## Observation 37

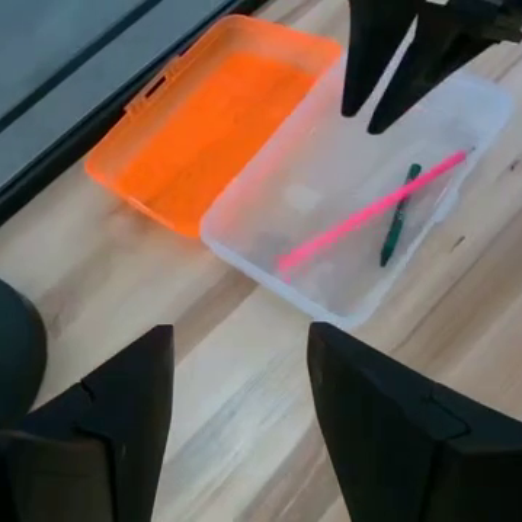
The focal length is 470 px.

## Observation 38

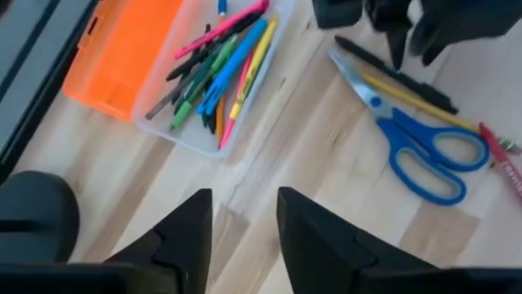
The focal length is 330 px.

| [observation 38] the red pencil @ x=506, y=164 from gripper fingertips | 12in |
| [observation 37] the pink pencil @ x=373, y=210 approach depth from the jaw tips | 10in |
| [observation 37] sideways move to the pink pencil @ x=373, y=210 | 5in to the right |
